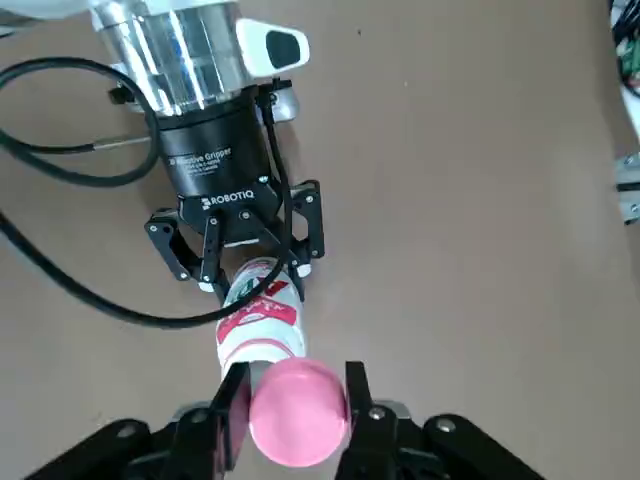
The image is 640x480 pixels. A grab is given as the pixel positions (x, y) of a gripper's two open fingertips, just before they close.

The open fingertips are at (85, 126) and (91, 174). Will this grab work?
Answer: Yes

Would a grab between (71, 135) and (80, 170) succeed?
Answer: Yes

